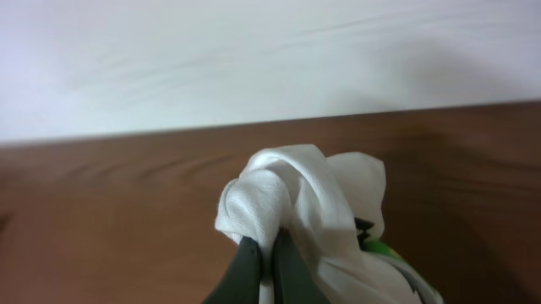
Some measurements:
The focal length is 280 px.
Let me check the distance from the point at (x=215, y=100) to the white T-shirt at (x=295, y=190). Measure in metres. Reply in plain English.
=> The point at (x=215, y=100) and the white T-shirt at (x=295, y=190) sit about 0.360 m from each other.
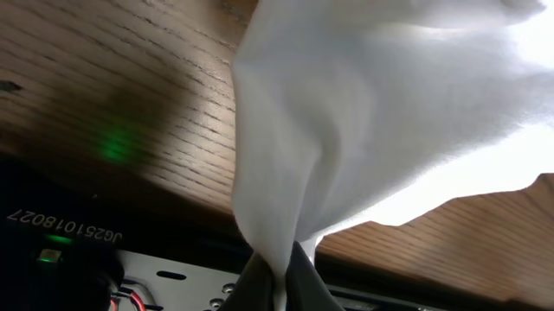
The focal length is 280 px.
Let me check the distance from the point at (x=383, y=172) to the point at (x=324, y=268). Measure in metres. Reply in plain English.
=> The point at (x=383, y=172) and the point at (x=324, y=268) sit about 0.103 m from each other.
